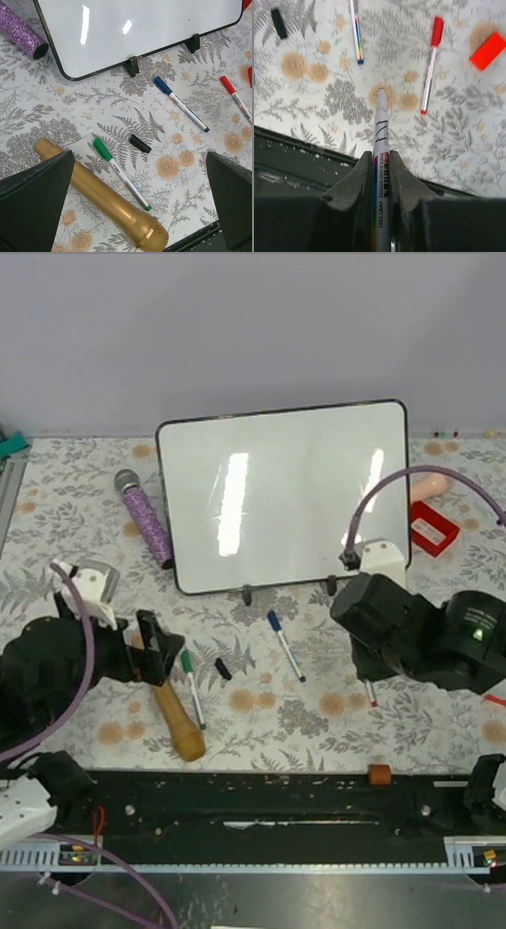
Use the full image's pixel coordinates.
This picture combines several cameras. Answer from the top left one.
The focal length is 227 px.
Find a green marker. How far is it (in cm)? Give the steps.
Pixel: (121, 173)
Opposite edges: (94, 139), (147, 210)
Apparent size = √((147 − 94)² + (210 − 139)²) = 89 px
True size ≈ 14.0 cm
Depth = focal length × true size / apparent size = 227 × 14.0 / 89 = 35.7 cm
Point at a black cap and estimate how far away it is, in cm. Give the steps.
Pixel: (140, 143)
Opposite edges: (129, 136), (149, 152)
Apparent size = √((149 − 129)² + (152 − 136)²) = 26 px
True size ≈ 4.2 cm
Depth = focal length × true size / apparent size = 227 × 4.2 / 26 = 36.7 cm
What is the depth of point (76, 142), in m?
0.364
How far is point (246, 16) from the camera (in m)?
0.557
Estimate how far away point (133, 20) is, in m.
0.379
